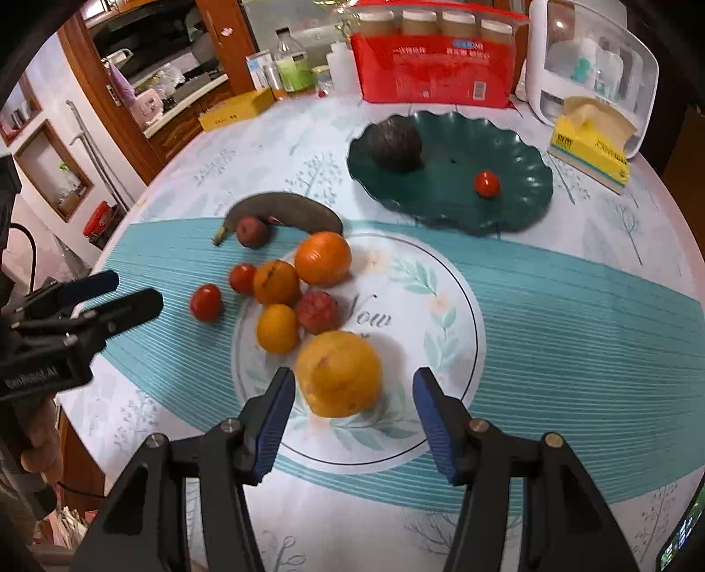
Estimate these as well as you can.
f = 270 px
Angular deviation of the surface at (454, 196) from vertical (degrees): 89
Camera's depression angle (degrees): 57
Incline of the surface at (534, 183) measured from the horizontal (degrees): 26
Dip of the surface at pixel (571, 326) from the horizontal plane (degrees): 0
